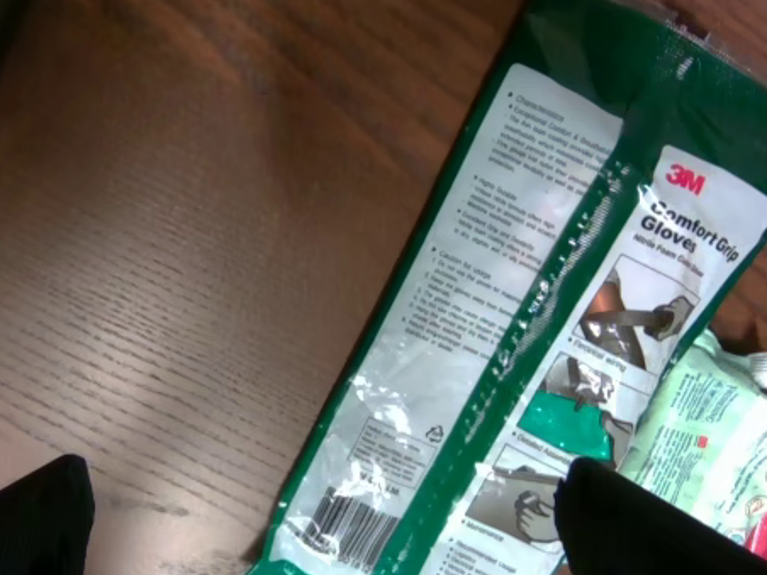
(1) the printed barcode, width
(in inches)
Solution: 1.4
(2) What's the z-distance of the printed barcode from the camera, in inches?
Solution: 9.9
